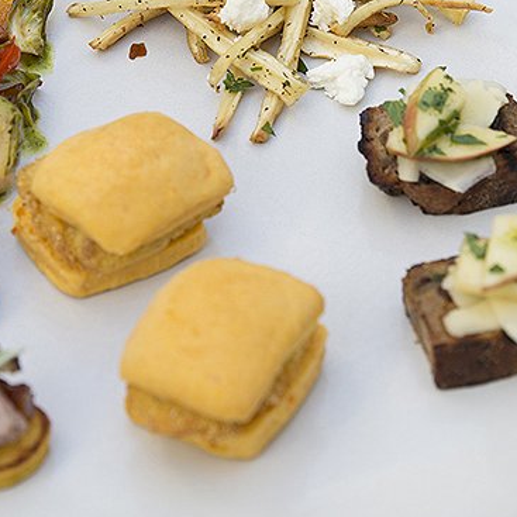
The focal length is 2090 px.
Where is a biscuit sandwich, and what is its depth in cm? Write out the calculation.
Pixel: (117, 202)
Edge pixels: (21, 244), (223, 158)
Apparent size = sqrt((223 - 21)**2 + (244 - 158)**2) = 220 px
True size ~ 6.9 cm
Distance = focal length * true size / apparent size = 2090 * 6.9 / 220 = 65.5 cm
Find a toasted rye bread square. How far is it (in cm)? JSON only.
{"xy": [496, 344], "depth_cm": 63.6}
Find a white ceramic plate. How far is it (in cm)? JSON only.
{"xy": [290, 209], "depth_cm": 70.4}
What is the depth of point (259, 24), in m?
0.760
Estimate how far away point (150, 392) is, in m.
0.620
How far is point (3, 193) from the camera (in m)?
0.703
